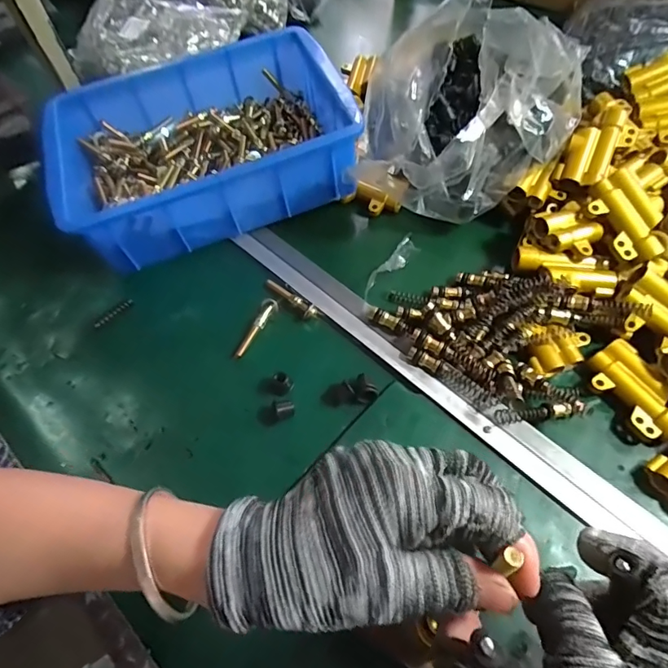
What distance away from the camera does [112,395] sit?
410 mm

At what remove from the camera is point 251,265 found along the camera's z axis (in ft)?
1.548

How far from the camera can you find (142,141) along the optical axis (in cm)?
53.2

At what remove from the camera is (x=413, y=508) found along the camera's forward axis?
0.161 m

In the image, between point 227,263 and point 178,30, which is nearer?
point 227,263

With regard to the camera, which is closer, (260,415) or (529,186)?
(260,415)

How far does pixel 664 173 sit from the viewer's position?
1.462 ft

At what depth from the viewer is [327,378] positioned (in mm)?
409

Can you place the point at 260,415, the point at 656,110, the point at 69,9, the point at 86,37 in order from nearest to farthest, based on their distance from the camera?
the point at 260,415 → the point at 656,110 → the point at 86,37 → the point at 69,9

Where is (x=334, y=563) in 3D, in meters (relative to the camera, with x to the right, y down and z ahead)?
(0.000, 0.079, 0.157)

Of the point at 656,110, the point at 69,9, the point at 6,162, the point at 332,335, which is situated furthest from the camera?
the point at 69,9

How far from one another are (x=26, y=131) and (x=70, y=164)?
7.91 inches

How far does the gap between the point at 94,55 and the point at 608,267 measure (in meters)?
0.696

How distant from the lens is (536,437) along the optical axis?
37.1cm

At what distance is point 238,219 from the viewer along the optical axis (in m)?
0.465

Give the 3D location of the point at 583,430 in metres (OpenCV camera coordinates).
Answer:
(0.207, 0.080, 0.380)

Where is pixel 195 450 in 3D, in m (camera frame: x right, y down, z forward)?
(-0.113, 0.096, 0.376)

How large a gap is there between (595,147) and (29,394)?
579 millimetres

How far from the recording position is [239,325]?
1.465 feet

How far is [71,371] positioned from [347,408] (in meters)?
0.257

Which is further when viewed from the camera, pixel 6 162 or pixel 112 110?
pixel 6 162

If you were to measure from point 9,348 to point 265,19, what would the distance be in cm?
56.1

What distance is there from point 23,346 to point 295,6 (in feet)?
2.006
